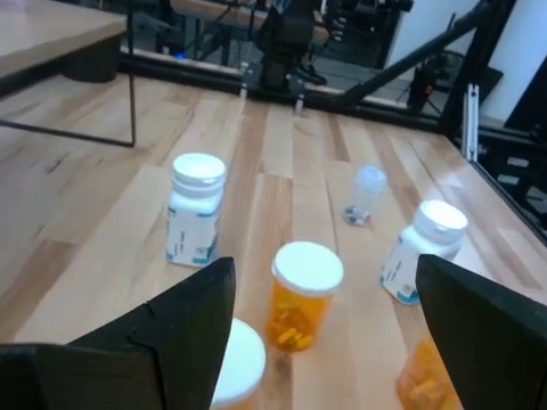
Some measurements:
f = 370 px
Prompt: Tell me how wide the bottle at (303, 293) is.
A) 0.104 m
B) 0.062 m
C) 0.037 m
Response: C

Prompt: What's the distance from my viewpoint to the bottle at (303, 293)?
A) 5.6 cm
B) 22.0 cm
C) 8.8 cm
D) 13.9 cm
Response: B

